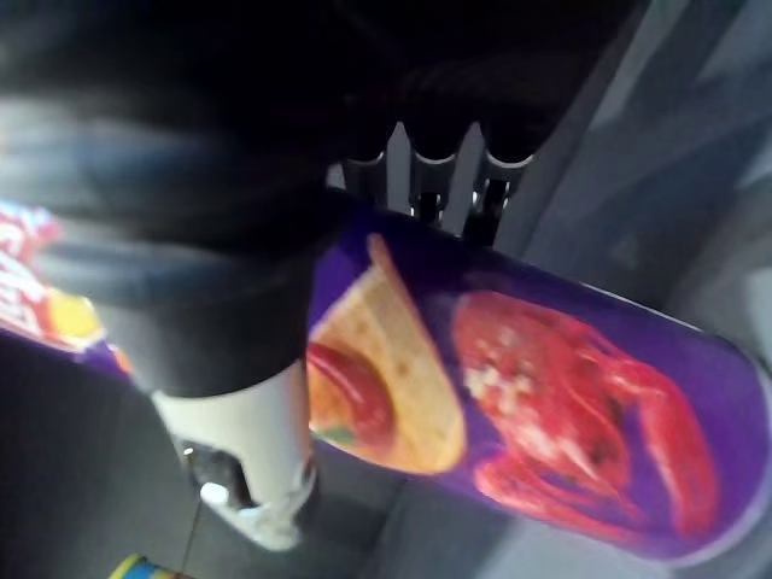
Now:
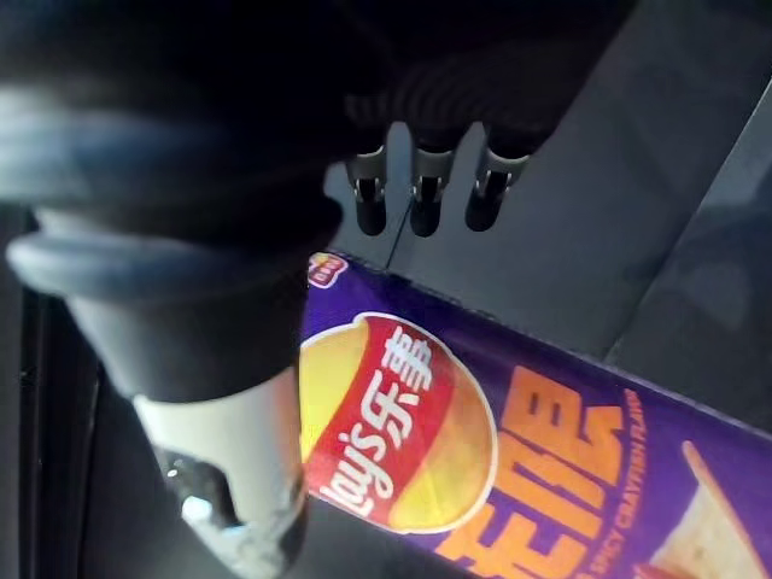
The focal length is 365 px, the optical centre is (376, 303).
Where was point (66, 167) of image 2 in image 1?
on the gripper
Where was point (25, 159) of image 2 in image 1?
on the gripper
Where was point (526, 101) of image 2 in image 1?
on the gripper
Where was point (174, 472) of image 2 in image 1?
on the gripper
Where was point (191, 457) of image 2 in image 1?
on the gripper
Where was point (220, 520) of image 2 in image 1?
on the gripper
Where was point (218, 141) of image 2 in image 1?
on the gripper
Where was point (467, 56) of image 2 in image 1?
on the gripper
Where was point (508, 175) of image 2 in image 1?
on the gripper
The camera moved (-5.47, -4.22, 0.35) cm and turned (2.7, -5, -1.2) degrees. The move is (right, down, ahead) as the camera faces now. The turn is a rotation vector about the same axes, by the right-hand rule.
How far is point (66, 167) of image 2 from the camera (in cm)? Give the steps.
Match in image 1: it moves with the camera, so can't triangulate
Estimated depth: about 4.1 cm
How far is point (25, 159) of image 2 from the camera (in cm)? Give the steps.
Match in image 1: it moves with the camera, so can't triangulate
Estimated depth: about 4.1 cm
